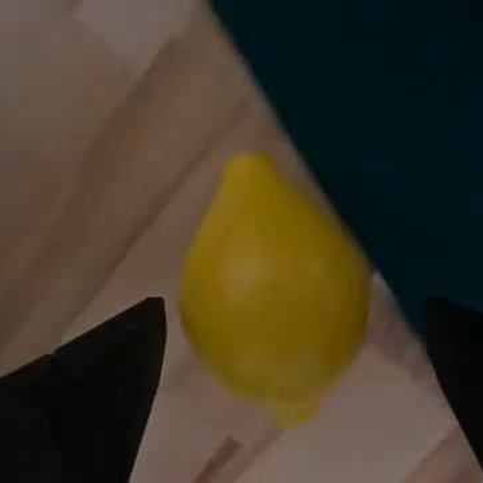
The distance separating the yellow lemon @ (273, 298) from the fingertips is 1.1 cm.
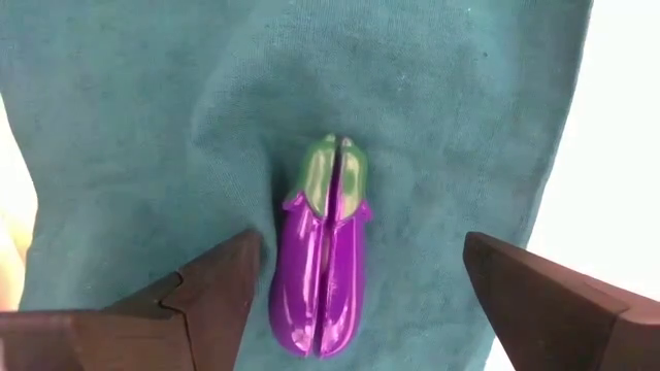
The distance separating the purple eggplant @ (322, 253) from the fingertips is 1.3 cm.
